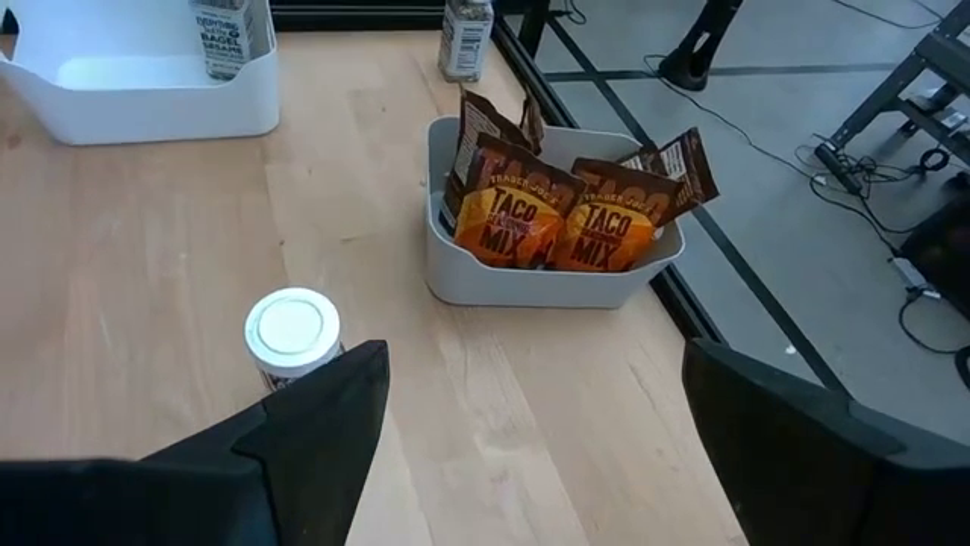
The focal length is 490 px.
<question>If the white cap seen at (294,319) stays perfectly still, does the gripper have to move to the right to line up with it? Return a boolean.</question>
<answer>false</answer>
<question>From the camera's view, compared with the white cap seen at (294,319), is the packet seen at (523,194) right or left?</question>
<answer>right</answer>
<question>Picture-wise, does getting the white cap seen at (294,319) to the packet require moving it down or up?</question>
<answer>up</answer>
